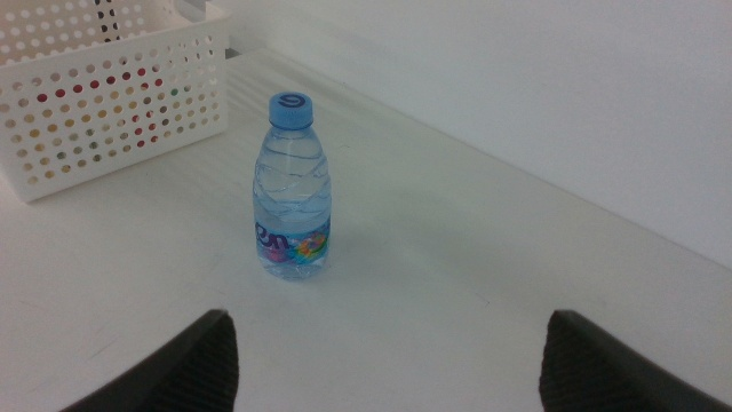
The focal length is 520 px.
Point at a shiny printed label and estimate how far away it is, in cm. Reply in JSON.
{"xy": [293, 243], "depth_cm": 42.3}
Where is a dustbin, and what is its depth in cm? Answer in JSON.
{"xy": [109, 97], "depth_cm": 50.3}
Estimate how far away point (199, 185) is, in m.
0.558
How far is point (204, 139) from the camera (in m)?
0.628
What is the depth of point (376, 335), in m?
0.419
